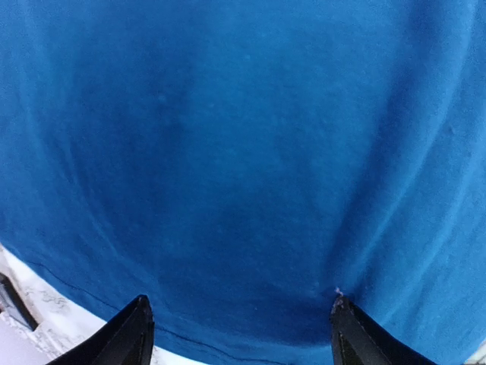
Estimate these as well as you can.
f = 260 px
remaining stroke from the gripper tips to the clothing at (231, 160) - 1.4 cm.
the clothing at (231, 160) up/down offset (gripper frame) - Up 5.8 cm.
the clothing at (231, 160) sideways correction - Left 0.3 cm.
